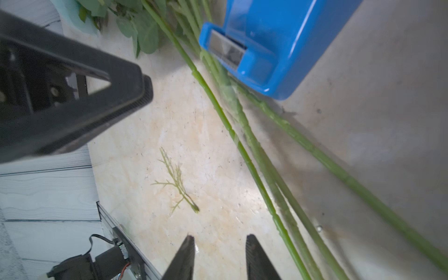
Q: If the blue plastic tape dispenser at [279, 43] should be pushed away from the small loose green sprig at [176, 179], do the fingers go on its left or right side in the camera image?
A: left
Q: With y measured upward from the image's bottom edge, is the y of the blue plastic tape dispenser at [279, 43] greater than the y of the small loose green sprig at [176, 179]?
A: yes
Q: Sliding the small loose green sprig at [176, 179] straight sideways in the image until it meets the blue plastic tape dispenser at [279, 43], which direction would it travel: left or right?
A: right
